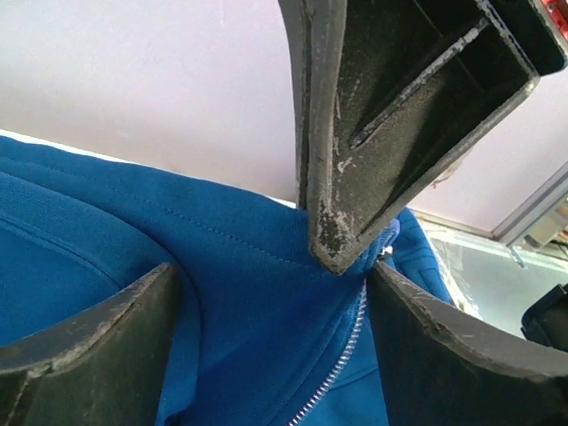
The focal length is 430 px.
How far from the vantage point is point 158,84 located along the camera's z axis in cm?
46.8

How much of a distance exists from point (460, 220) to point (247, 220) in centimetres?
67.5

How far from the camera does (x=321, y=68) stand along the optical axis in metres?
0.115

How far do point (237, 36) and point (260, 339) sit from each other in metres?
0.386

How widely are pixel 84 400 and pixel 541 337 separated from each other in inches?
16.50

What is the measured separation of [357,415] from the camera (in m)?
0.343

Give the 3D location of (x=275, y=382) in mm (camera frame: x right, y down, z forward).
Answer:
(-3, 54, 137)

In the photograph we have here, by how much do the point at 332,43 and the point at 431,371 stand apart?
8.1cm

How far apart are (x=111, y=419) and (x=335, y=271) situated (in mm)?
66

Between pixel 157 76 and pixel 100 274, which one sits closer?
pixel 100 274

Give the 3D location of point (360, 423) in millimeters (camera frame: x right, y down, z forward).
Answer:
(60, 166, 338)

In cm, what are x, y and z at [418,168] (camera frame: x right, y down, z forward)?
(3.9, -1.3, 12.6)

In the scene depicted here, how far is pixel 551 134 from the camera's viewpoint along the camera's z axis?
0.651 meters

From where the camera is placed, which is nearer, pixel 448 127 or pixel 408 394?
pixel 408 394

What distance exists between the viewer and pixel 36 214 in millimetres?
154

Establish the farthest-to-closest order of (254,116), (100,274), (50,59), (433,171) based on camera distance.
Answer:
(254,116) → (50,59) → (100,274) → (433,171)

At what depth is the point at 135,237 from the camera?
0.487ft

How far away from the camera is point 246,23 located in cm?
44.4

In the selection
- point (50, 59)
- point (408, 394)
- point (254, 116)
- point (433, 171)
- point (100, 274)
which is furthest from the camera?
point (254, 116)

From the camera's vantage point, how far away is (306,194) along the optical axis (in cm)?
12.8

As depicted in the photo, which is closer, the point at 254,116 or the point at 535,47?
the point at 535,47

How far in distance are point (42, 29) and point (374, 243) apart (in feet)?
1.373

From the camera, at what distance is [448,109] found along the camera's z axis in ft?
0.419
